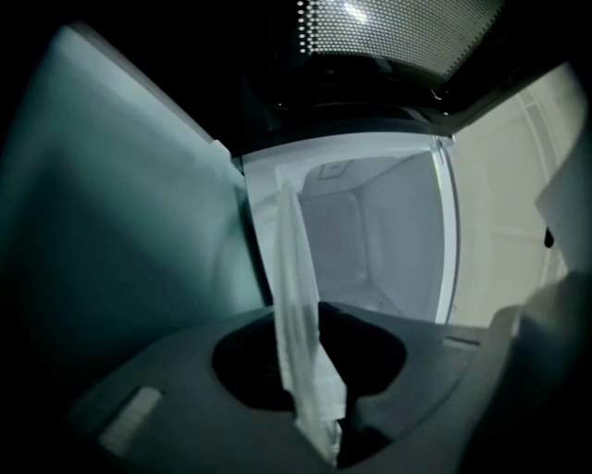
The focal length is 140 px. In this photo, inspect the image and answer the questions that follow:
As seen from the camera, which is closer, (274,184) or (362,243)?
(274,184)

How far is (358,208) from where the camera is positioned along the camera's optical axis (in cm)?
39.5

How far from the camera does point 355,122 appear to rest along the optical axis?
0.306 ft

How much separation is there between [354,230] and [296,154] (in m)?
0.34

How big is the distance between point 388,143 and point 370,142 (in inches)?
0.87

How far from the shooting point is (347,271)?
16.79 inches

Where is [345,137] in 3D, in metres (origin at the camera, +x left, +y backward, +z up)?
(-0.040, -0.106, 0.087)

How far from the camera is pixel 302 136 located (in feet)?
0.33

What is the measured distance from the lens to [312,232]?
416 millimetres

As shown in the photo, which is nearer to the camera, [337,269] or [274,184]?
[274,184]

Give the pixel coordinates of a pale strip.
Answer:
(293, 305)

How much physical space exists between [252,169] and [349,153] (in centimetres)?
9.2

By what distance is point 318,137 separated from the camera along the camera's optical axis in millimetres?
104

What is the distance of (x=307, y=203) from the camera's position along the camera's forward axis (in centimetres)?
39.8

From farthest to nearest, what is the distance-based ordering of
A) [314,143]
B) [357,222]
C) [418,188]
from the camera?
[357,222] > [418,188] > [314,143]

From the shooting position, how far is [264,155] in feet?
0.35

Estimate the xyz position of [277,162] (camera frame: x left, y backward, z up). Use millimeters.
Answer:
(21, -115, 65)

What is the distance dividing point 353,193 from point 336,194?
0.05 meters
